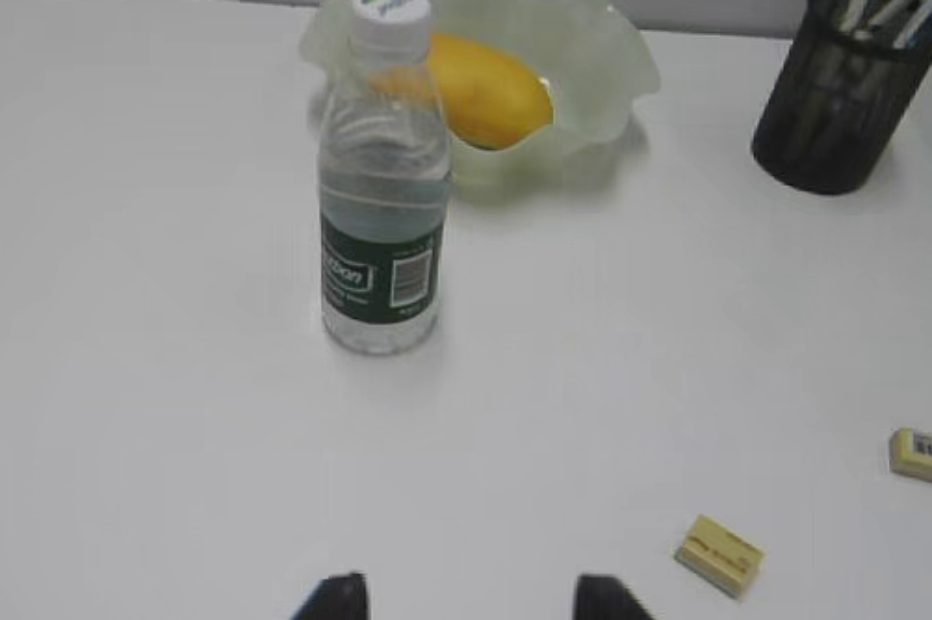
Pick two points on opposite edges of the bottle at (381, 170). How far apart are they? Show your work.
True span ≈ 5.6 cm
Edges: (318, 170), (450, 170)
Span in the image = 450 - 318 = 132 px
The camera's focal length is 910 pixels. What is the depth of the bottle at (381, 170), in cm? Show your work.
Distance = focal length * true span / span in the image = 910 * 5.6 / 132 = 38.6 cm
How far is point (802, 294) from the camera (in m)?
0.522
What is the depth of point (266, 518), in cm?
39.5
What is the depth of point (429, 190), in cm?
38.8
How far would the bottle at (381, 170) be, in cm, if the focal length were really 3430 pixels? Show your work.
Distance = focal length * true span / span in the image = 3430 * 5.6 / 132 = 145.5 cm
